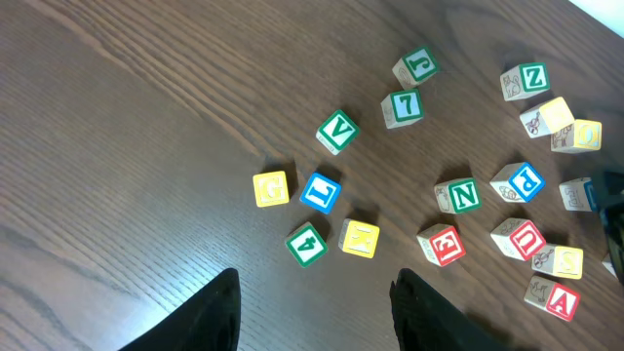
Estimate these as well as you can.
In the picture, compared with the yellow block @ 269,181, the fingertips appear lower.
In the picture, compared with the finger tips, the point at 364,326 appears lower.
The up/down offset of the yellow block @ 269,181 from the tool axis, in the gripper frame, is 62 millimeters down.
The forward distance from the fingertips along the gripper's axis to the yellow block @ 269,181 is 191 millimeters.
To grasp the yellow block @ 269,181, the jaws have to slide left.
